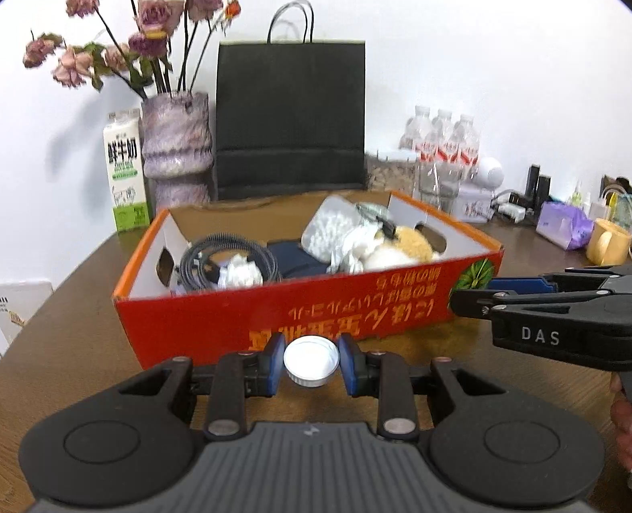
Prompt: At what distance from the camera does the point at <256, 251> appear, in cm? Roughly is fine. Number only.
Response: 29

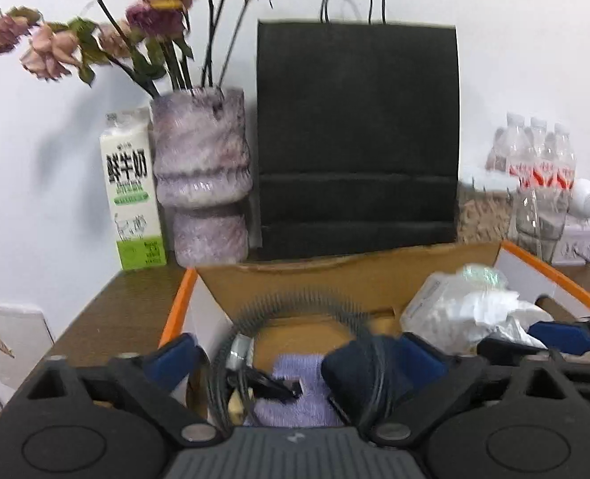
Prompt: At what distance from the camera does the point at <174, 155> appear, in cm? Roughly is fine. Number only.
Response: 38

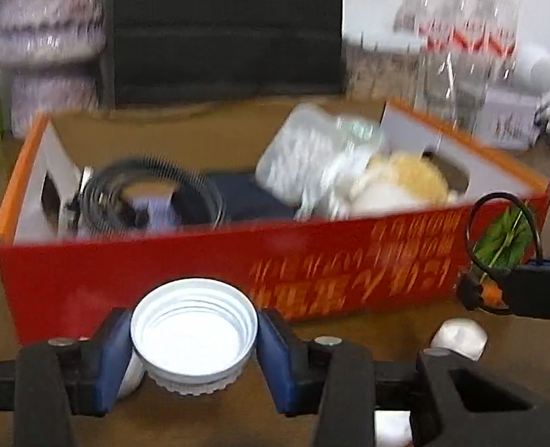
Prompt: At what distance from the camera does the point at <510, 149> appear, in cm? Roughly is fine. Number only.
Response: 61

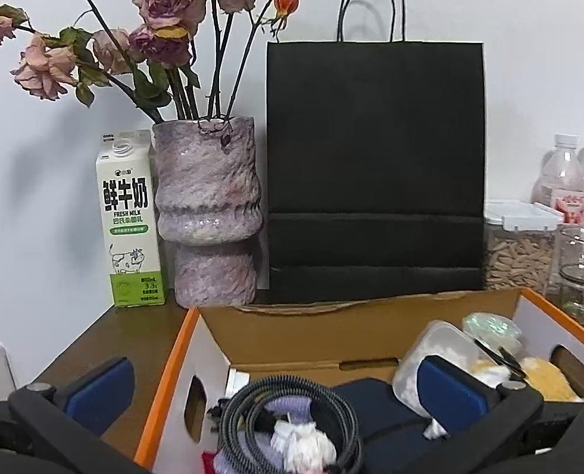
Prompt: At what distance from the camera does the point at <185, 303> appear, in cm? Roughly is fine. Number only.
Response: 56

